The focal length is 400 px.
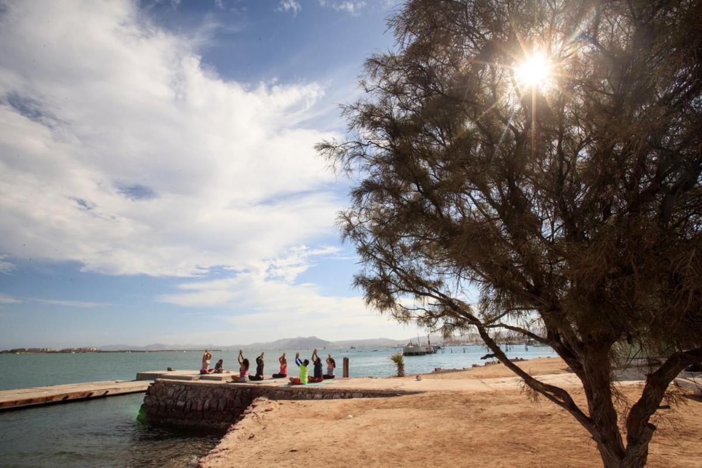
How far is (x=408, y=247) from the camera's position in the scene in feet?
15.6

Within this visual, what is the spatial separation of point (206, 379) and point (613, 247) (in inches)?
733

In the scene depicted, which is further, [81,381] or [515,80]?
[81,381]

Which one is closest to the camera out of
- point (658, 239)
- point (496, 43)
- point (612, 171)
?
point (658, 239)

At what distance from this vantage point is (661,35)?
9.55 feet

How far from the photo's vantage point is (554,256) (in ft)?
11.0

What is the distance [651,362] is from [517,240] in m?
1.79

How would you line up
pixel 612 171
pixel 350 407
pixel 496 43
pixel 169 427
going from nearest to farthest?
1. pixel 612 171
2. pixel 496 43
3. pixel 350 407
4. pixel 169 427

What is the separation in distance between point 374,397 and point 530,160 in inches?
406

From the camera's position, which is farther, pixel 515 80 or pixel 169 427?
pixel 169 427

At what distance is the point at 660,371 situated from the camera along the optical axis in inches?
138

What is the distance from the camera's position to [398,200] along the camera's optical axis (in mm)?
4605

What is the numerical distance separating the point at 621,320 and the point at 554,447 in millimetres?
4879

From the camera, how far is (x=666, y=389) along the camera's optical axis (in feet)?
13.1

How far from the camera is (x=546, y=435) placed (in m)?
7.27

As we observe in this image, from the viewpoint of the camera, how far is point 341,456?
6.90 m

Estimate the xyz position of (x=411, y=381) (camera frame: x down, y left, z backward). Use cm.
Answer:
(562, -230, -1513)

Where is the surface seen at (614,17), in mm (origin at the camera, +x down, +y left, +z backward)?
(-1834, -2236, -3375)

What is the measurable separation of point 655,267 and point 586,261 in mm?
402

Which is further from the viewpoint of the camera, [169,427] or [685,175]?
[169,427]

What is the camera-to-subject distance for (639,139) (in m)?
2.77

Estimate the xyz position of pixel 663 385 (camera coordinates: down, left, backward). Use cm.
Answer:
(135, -279, -355)

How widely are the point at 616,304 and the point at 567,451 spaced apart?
4.75 m
